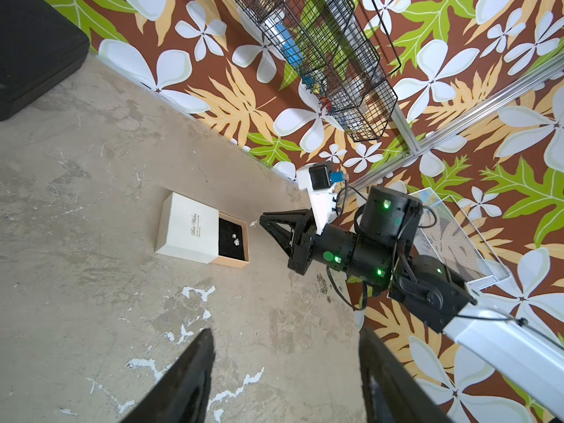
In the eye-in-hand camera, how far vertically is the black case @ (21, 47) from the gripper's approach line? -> up by 4.8 inches
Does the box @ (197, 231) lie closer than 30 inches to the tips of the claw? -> yes
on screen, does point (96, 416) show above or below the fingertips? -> below
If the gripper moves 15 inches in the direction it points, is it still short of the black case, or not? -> no
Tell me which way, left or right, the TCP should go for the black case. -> left
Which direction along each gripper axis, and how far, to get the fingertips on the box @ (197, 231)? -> left by 6.2 inches / down by 5.0 inches / forward by 11.0 inches
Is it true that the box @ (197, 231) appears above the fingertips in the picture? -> yes
